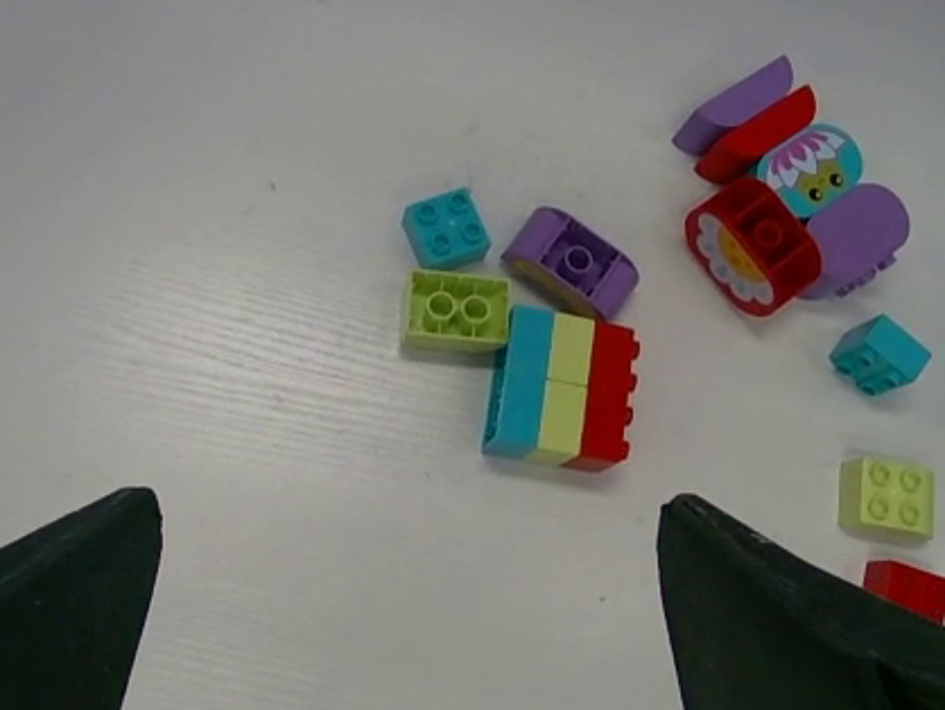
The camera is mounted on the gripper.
[INFO] gripper nearer the small teal brick seen at (446, 231) vs the yellow-green brick seen at (887, 496): the small teal brick
[INFO] the purple brick seen at (557, 254) left-right offset: right: 6.4 centimetres
[INFO] fingertip plane to the purple brick seen at (557, 254): 24.9 centimetres
